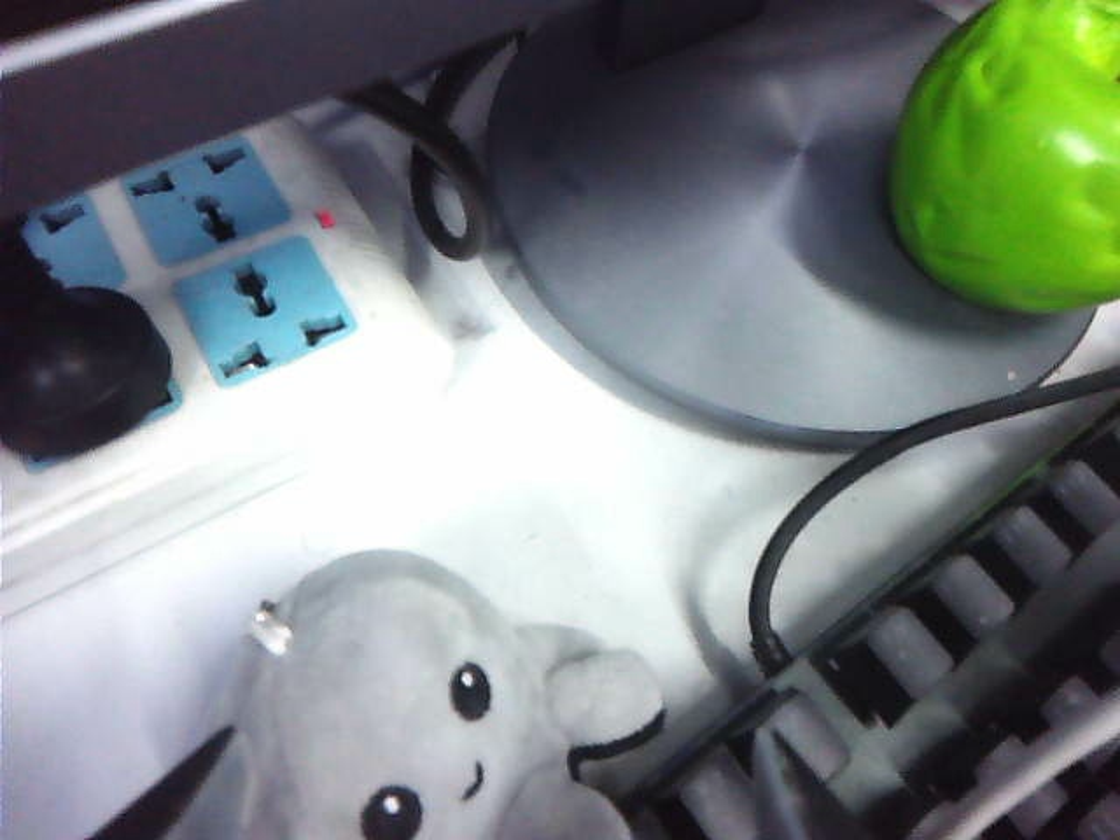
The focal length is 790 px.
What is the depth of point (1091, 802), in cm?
14.9
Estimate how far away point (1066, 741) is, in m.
0.09
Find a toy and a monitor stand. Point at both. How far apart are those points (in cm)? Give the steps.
Toy: at (398, 716), depth: about 12.0 cm
Monitor stand: at (690, 200), depth: about 24.1 cm
Gap across the image: about 12.8 cm
Depth gap = 24.1 - 12.0 = 12.1 cm
Distance = sqrt(gap across the image^2 + depth gap^2) = sqrt(12.8^2 + 12.1^2) = 17.6 cm
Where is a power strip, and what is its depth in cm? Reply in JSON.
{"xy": [333, 389], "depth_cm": 18.8}
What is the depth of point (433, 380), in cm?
20.5
